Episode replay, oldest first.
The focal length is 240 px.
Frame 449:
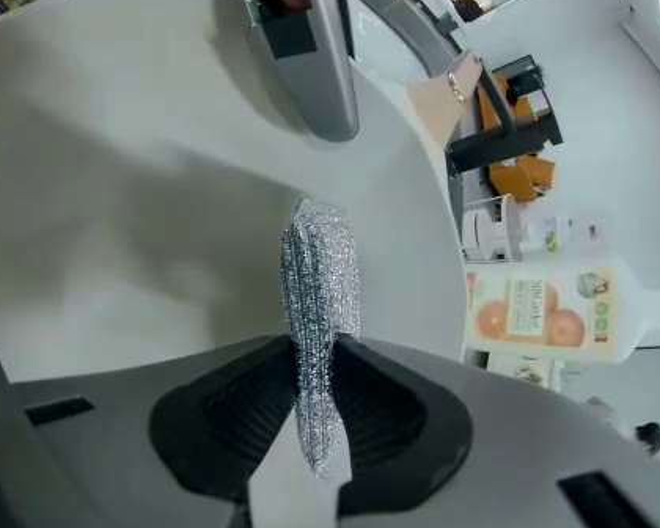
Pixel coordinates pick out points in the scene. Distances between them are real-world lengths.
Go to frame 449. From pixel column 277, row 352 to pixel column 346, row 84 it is 4.7 inches.
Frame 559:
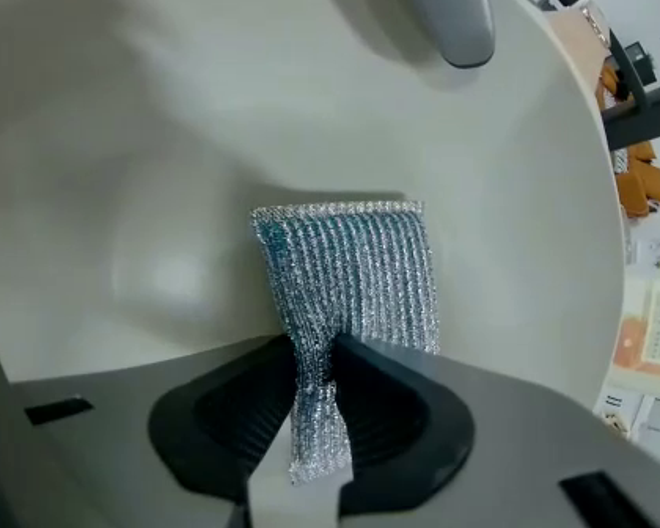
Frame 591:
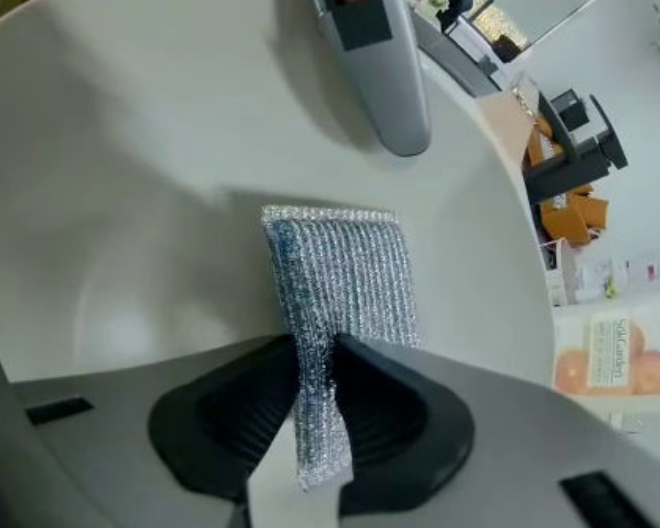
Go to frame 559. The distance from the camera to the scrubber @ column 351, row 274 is 4.2 inches.
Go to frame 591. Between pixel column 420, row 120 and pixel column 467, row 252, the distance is 3.2 inches.
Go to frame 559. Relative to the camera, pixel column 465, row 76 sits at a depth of 3.2 inches.
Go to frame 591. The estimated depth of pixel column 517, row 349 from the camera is 4.5 inches.
